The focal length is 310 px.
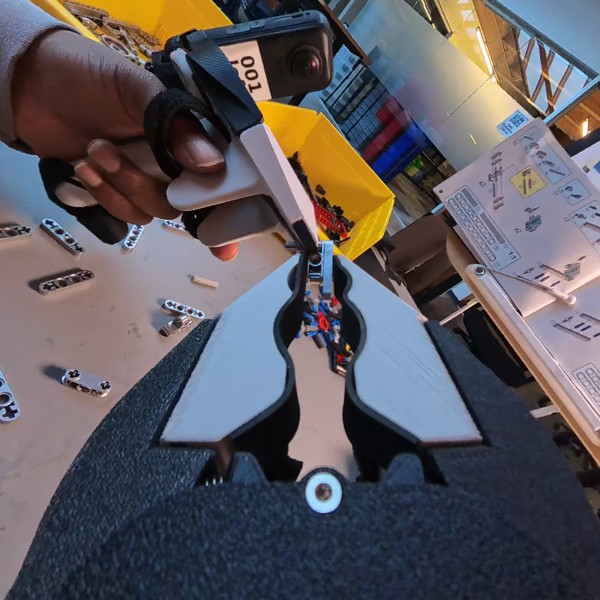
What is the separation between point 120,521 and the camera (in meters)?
0.06

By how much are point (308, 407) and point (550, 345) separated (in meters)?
0.26

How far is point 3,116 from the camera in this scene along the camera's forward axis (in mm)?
173

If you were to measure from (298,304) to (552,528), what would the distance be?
8.2 cm

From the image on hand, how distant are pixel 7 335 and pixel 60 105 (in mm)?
124

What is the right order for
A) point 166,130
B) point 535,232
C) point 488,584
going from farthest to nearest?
point 535,232 > point 166,130 > point 488,584

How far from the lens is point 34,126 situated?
0.589ft

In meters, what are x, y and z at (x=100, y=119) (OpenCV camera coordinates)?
(-0.106, -0.098, 0.176)

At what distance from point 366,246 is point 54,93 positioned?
303 millimetres

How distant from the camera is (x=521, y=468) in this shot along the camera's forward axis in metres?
0.06

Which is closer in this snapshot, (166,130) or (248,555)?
(248,555)

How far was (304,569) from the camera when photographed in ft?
0.15

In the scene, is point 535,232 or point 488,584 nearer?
point 488,584

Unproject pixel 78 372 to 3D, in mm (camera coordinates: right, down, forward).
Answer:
(-118, 39, 182)

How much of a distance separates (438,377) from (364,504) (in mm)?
37

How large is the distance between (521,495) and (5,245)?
0.27 metres

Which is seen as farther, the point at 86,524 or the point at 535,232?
the point at 535,232

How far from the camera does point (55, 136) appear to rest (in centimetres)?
18.4

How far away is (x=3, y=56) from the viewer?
0.514 feet

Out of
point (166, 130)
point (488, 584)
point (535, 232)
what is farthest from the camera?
point (535, 232)

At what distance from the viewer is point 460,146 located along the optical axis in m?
3.96

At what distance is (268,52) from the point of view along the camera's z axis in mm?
207

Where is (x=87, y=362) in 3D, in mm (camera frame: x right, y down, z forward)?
(-122, 36, 195)
